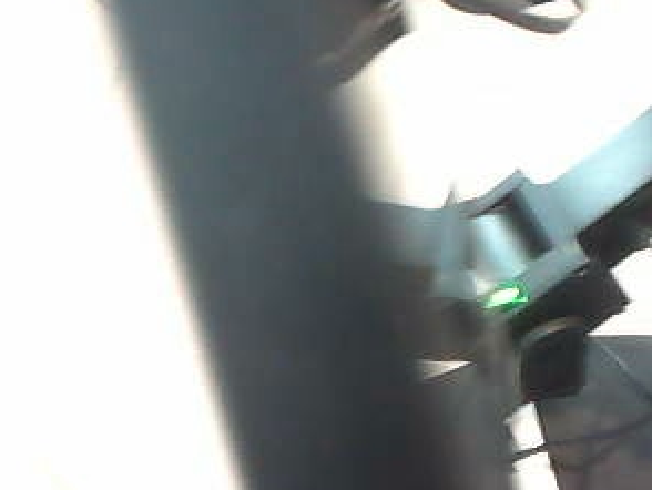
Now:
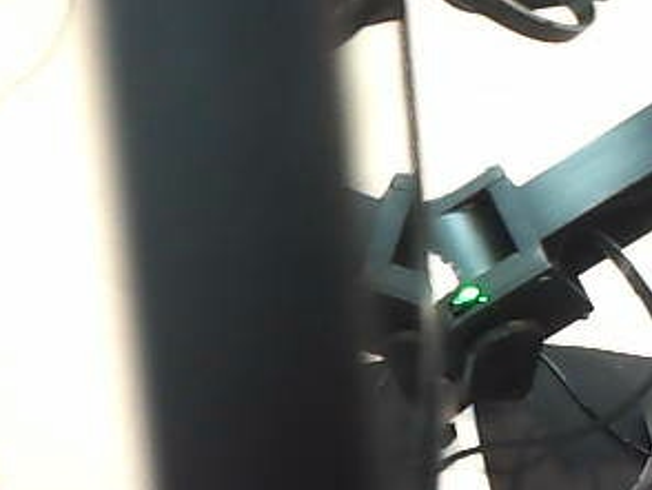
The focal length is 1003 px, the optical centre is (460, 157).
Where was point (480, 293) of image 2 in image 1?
[519, 293]
